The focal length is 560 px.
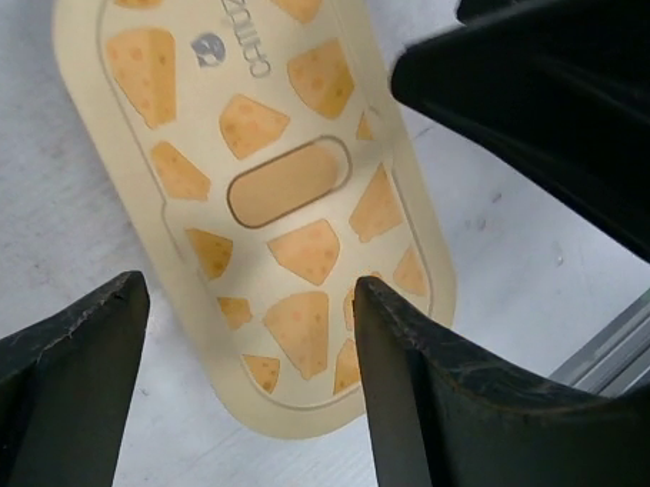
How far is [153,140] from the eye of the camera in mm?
169

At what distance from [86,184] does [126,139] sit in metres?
0.06

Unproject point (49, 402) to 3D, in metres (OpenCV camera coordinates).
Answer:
(-0.043, 0.025, 0.083)

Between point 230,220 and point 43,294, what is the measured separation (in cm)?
8.8

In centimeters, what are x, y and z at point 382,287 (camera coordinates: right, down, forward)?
(1.3, 1.0, 13.4)

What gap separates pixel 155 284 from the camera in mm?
227

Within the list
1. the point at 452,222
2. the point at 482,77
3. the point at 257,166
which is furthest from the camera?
the point at 452,222

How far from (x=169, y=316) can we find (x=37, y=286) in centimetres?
5.3

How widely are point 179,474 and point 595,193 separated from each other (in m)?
0.20

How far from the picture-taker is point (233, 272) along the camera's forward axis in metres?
0.18

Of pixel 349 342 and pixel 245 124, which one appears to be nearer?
pixel 245 124

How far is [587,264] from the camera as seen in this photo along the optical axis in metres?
0.32

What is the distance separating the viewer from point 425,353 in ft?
0.30

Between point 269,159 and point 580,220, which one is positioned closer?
point 269,159

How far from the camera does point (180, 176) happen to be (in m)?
0.17

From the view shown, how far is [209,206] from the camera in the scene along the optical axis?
179 millimetres

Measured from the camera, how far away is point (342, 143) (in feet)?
0.64

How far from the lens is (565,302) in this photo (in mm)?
316

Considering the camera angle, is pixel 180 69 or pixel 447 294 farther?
pixel 447 294

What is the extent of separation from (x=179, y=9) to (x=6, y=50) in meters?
0.08

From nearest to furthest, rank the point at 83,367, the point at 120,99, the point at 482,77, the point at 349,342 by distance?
the point at 83,367 < the point at 482,77 < the point at 120,99 < the point at 349,342

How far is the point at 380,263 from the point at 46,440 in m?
0.14

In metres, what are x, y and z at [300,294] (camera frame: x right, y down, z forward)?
(-0.009, 0.018, 0.196)
